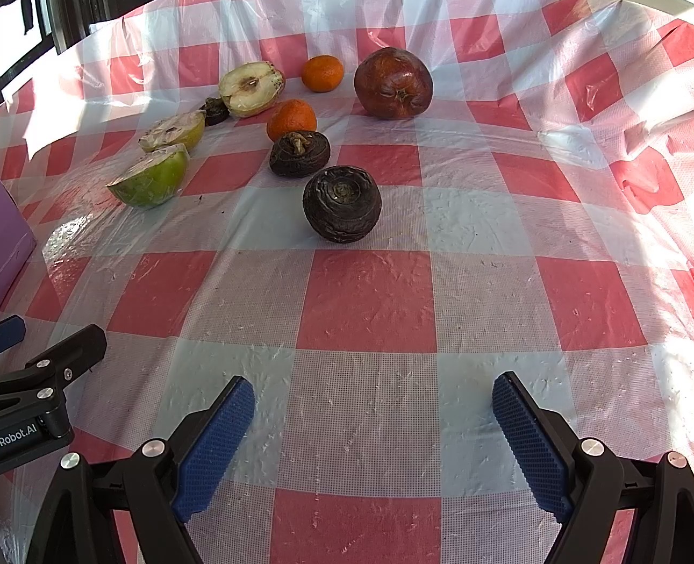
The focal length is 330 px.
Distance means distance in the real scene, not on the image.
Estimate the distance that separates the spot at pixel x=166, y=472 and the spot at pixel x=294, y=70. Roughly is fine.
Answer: around 0.40 meters
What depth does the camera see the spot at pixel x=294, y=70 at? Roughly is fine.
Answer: around 0.33 meters
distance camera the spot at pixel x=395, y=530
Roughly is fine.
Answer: around 0.09 meters
